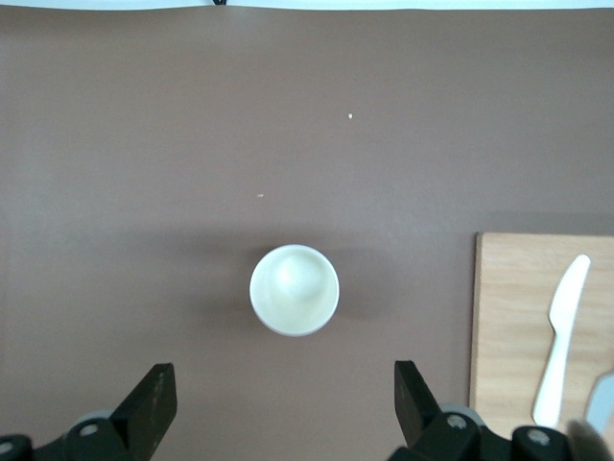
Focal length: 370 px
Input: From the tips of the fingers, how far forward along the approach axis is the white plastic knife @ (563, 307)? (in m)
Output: 0.195 metres.
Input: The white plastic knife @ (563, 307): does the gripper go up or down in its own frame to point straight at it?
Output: Down.
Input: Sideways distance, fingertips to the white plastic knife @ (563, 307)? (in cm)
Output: Right 26.4 centimetres.
